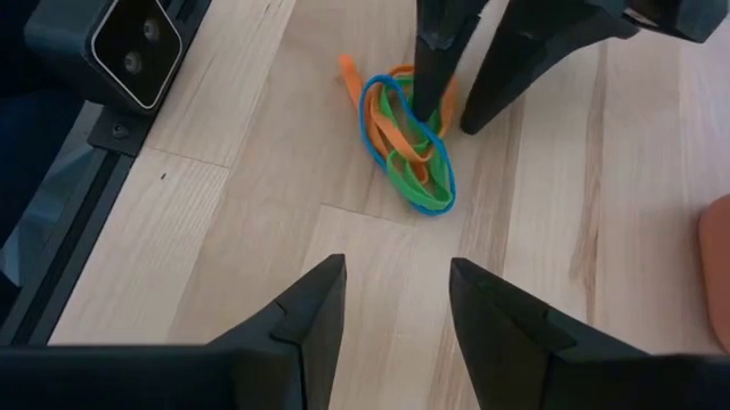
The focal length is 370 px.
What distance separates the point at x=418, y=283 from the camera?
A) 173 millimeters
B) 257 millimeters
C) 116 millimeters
A)
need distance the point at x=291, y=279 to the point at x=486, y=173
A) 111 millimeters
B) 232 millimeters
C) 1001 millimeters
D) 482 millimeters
A)
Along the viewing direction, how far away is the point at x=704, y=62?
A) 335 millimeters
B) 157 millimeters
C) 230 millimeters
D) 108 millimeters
C)
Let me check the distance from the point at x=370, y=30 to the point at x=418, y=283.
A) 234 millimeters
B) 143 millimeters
B)
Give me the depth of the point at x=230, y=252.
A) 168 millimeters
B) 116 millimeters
A)
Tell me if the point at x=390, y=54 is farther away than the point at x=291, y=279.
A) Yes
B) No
A)
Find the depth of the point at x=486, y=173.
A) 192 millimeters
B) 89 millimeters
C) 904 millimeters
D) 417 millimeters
A)
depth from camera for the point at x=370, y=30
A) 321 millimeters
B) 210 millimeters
B)
